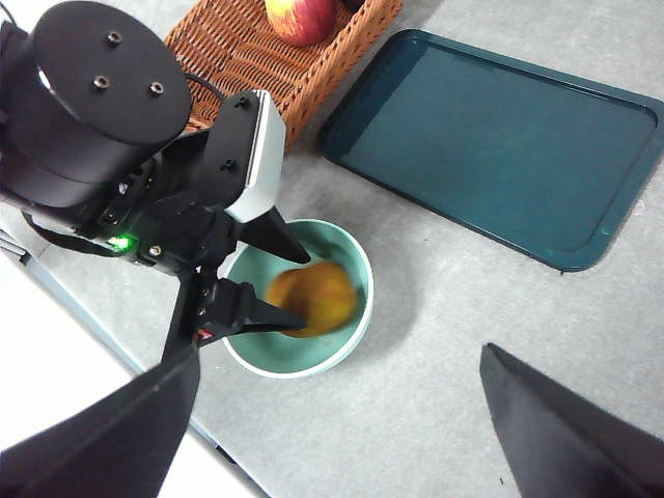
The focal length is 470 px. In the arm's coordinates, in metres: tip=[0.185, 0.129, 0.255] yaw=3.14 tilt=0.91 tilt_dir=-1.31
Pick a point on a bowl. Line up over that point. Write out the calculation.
Bowl: pixel (273, 355)
Where the gripper would land: (445, 447)
Gap right in the picture ≈ -0.116 m
Gap up in the picture ≈ 0.062 m
Picture right, in the arm's axes = (cos(yaw), sin(yaw)) = (cos(3.14), sin(3.14)) = (-1.000, 0.002)
Picture up, in the arm's axes = (-sin(yaw), cos(yaw)) = (-0.002, -1.000)
Move = gap right × picture right + gap up × picture up = -0.116 × (-1.000, 0.002) + 0.062 × (-0.002, -1.000) = (0.116, -0.062) m
Goal = tip + move = (0.185, 0.129) + (0.116, -0.062) = (0.301, 0.067) m
Distance to move = √(0.116² + (-0.062)²) = 0.132 m
Lined up before moving (within 0.02 m)? 0.132 ≥ 0.02, so no
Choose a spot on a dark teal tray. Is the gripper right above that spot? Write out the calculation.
Dark teal tray: pixel (535, 156)
Where the gripper would land: (445, 447)
Gap right in the picture ≈ 0.097 m
Gap up in the picture ≈ 0.216 m
Picture right, in the arm's axes = (cos(yaw), sin(yaw)) = (cos(3.14), sin(3.14)) = (-1.000, 0.002)
Picture up, in the arm's axes = (-sin(yaw), cos(yaw)) = (-0.002, -1.000)
Move = gap right × picture right + gap up × picture up = 0.097 × (-1.000, 0.002) + 0.216 × (-0.002, -1.000) = (-0.097, -0.216) m
Goal = tip + move = (0.185, 0.129) + (-0.097, -0.216) = (0.088, -0.087) m
Distance to move = √((-0.097)² + (-0.216)²) = 0.237 m
Lined up (within 0.02 m)? 0.237 ≥ 0.02, so no
